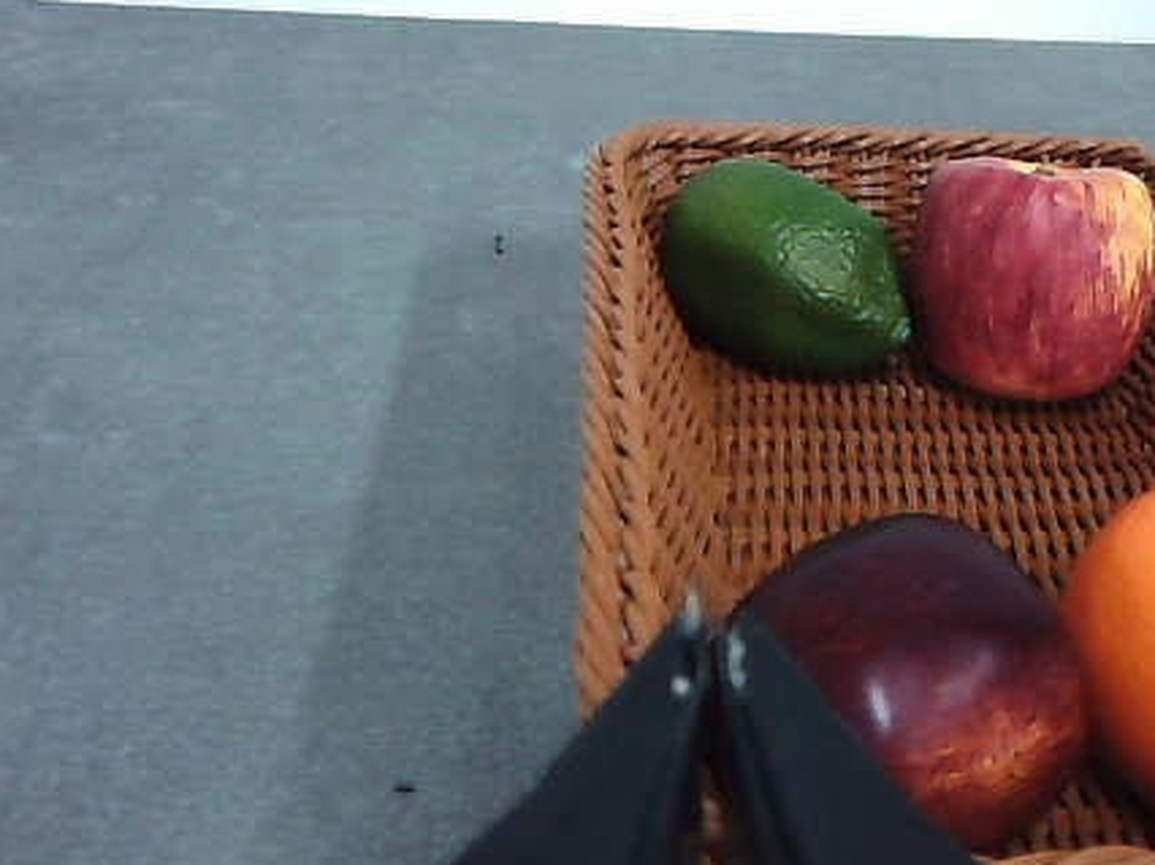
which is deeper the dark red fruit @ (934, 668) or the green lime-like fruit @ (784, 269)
The green lime-like fruit.
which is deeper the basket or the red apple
The red apple.
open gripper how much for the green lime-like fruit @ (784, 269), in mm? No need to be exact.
Approx. 56 millimeters.
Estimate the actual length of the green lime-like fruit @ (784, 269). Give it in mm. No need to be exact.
Approx. 79 millimeters.
